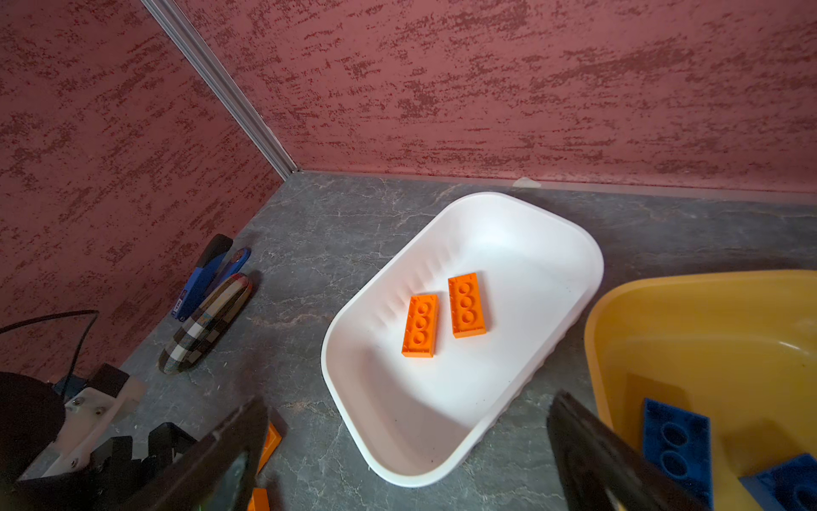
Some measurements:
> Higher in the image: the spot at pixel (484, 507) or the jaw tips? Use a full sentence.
In the image, the jaw tips appear higher than the spot at pixel (484, 507).
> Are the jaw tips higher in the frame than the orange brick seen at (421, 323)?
No.
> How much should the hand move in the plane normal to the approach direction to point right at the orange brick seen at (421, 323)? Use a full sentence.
To line the gripper up with the orange brick seen at (421, 323) in its own frame, it should move 22mm to the right and 121mm down.
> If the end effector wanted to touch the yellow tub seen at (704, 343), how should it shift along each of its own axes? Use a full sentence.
Measured from the fingertips in gripper coordinates, the yellow tub seen at (704, 343) lies 230mm to the right, 70mm down and 99mm forward.
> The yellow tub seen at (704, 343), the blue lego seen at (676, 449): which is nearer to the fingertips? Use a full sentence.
Of the yellow tub seen at (704, 343) and the blue lego seen at (676, 449), the one closer to the gripper's fingertips is the blue lego.
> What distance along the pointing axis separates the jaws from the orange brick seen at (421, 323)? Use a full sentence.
The along-axis distance from the fingertips to the orange brick seen at (421, 323) works out to 182mm.
